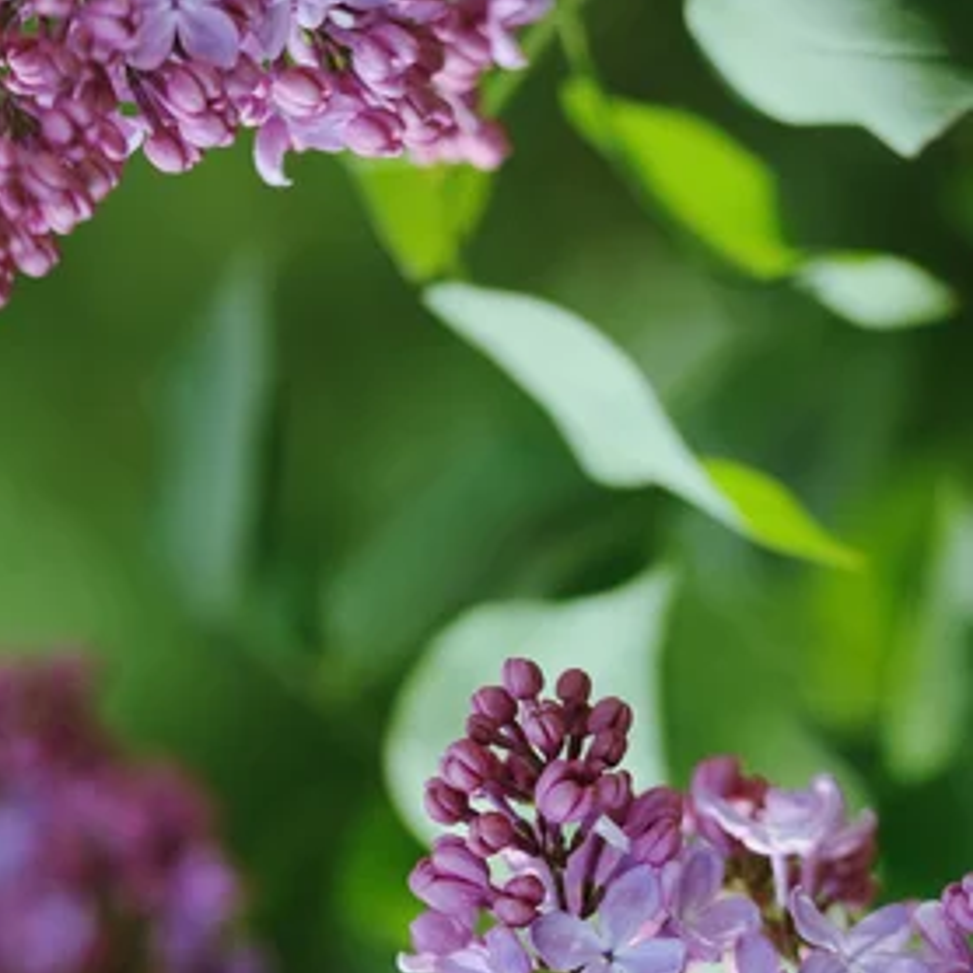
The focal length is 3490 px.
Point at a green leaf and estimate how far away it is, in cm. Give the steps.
Position in the image: (617, 414)
Edges: (432, 288), (831, 561)
Span in the image = √((831 − 432)² + (561 − 288)²) = 483 px
Physical span ≈ 5.4 cm
Distance = focal length × physical span ÷ span in the image = 3490 × 5.4 ÷ 483 = 39.0 cm
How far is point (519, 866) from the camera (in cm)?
32.6
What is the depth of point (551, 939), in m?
0.318
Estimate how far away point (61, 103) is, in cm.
31.9
